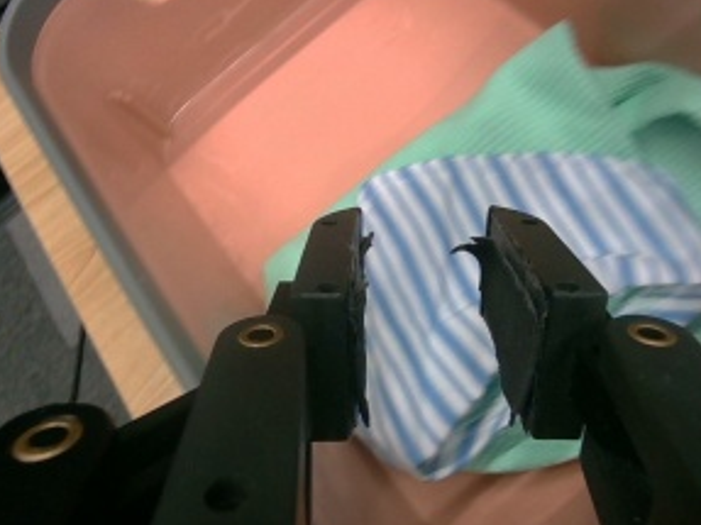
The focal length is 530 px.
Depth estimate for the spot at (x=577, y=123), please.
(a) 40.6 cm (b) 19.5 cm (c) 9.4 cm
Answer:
b
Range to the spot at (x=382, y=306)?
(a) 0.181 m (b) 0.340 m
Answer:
a
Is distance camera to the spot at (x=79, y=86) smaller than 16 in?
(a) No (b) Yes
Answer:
b
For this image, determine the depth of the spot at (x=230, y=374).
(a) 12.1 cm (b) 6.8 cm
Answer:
b
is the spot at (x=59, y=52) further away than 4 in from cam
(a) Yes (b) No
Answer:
a
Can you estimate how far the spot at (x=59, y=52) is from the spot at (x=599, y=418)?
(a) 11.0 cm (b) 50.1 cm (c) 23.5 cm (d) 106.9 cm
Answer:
c
